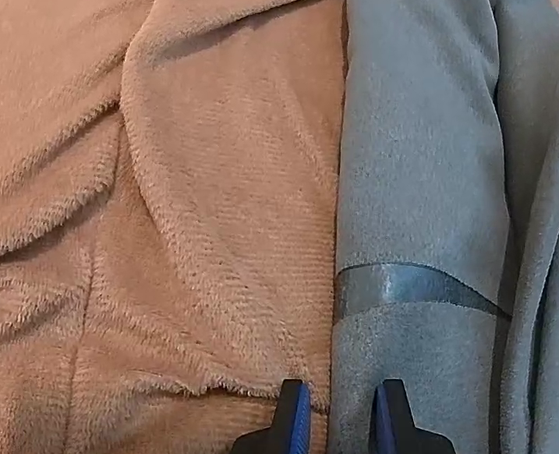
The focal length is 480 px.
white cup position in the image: White cup not visible.
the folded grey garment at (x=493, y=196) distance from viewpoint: 155 mm.
